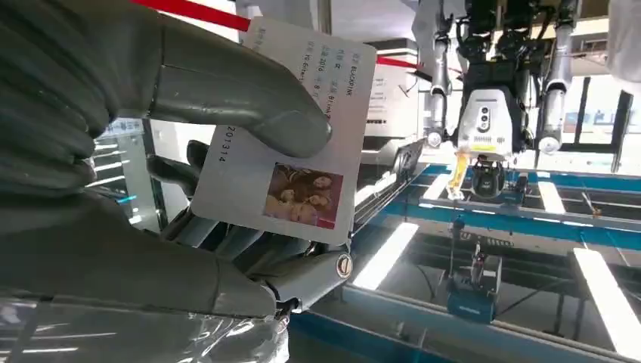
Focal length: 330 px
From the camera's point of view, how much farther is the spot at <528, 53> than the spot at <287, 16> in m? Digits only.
0.6
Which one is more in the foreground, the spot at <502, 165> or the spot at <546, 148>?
spot at <546, 148>
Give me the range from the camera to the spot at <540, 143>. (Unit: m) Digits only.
1.7
